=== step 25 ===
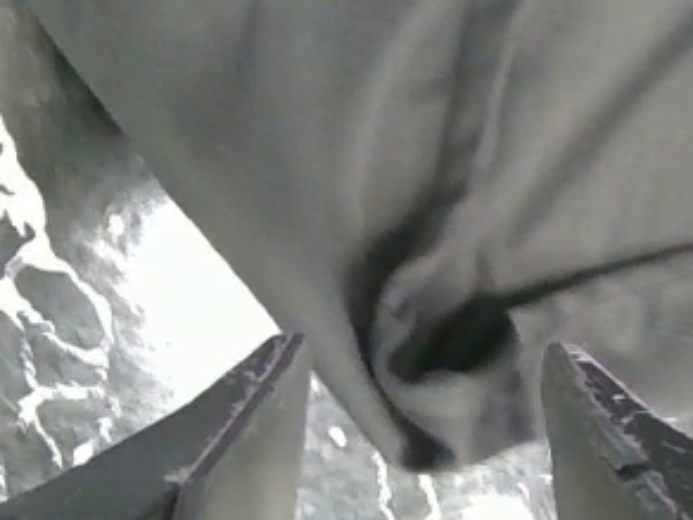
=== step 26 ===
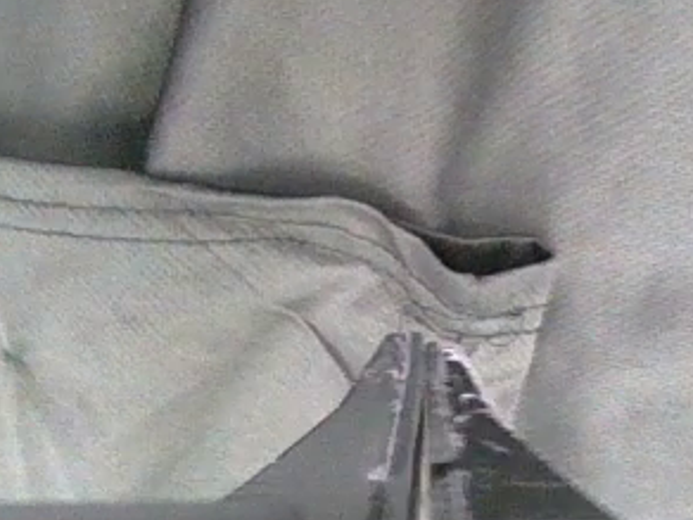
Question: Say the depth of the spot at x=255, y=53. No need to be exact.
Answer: 0.18 metres

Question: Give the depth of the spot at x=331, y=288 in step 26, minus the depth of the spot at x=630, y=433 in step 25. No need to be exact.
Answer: 0.10 metres

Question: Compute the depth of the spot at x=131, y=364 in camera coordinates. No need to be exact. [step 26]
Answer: 0.22 metres

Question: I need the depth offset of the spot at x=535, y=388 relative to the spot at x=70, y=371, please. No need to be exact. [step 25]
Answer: 0.04 metres

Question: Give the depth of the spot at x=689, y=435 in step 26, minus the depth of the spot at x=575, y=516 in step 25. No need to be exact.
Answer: 0.09 metres

